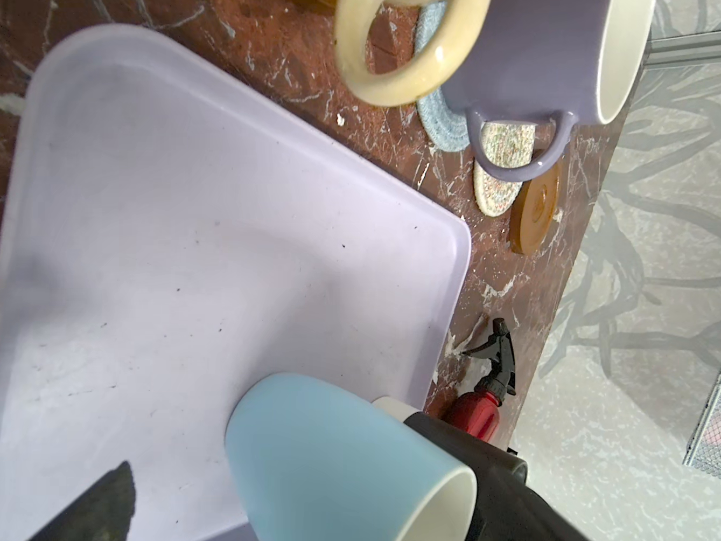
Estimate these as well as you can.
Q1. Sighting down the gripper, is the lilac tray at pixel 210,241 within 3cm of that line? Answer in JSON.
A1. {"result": false}

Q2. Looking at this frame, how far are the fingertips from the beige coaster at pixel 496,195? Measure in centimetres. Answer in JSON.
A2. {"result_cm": 32.4}

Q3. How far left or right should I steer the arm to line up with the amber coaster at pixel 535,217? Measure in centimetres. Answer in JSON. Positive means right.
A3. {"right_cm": 26.7}

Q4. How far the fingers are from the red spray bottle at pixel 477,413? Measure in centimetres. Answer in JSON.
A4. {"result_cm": 35.8}

